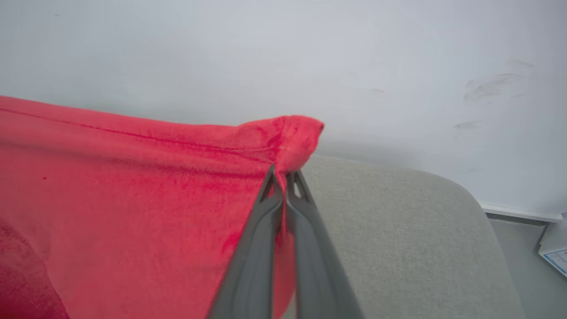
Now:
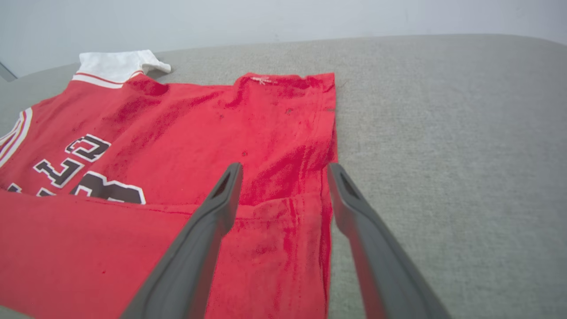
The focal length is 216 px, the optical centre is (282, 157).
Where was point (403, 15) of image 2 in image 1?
[354, 118]
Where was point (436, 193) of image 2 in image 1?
out of view
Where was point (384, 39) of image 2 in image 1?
[323, 172]
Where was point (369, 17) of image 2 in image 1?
[325, 114]
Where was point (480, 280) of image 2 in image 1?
out of view
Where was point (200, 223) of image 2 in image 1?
on the gripper
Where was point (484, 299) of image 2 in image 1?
out of view
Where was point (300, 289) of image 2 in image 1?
out of view
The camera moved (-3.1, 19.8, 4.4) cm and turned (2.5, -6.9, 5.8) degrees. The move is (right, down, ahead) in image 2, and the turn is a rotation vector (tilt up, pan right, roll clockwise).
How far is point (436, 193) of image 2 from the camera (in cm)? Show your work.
In image 1: out of view, so can't triangulate
Estimated depth ≈ 14.3 cm
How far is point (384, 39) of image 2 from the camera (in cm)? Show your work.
In image 1: (323, 172)
Lens distortion: small
With the camera's turn undone = (323, 172) rotated by (-2.5, 6.9, -5.8) degrees = (353, 176)
Disparity in y = 176 - 39 = 137 px
Pixels from centre = 176 - 157 = 19 px
Depth = (focal length · move down - pixels from centre · move ahead) / disparity = (216 · 19.8 - 19 · 4.4) / 137 = (4276.8 - 83.6) / 137 = 4193.2 / 137 = 30.6 cm
